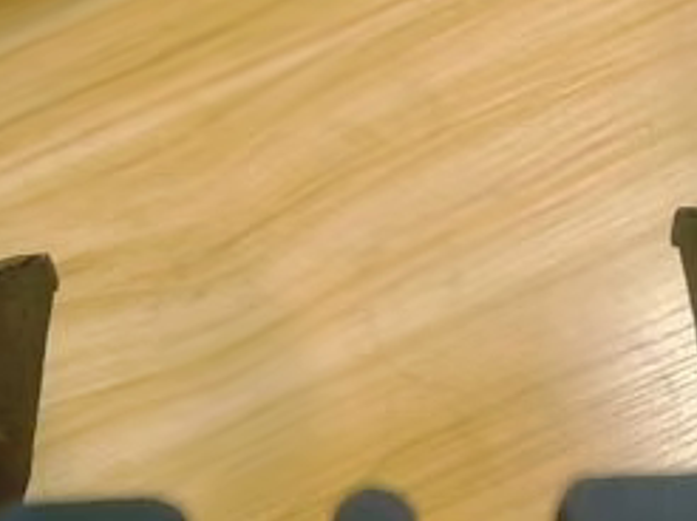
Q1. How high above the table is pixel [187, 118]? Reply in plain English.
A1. It's 0 inches up.

